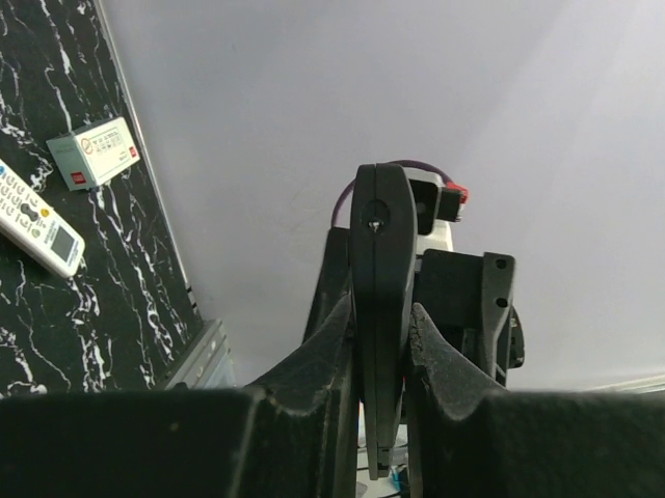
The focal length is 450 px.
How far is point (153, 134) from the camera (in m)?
0.72
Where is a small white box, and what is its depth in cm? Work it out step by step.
Location: (98, 153)
Edges: (84, 127), (106, 181)
Span in pixels = sqrt((106 - 84)^2 + (181 - 127)^2) = 58 px
Physical span ≈ 6.0 cm
Distance = focal length * physical span / span in pixels = 450 * 6.0 / 58 = 46.6 cm
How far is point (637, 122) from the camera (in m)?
0.73
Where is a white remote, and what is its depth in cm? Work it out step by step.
Location: (19, 211)
Edges: (1, 232), (37, 194)
Span in pixels = sqrt((37 - 1)^2 + (232 - 194)^2) = 52 px
Physical span ≈ 4.7 cm
Distance = focal length * physical span / span in pixels = 450 * 4.7 / 52 = 40.7 cm
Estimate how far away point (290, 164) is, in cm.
74.2
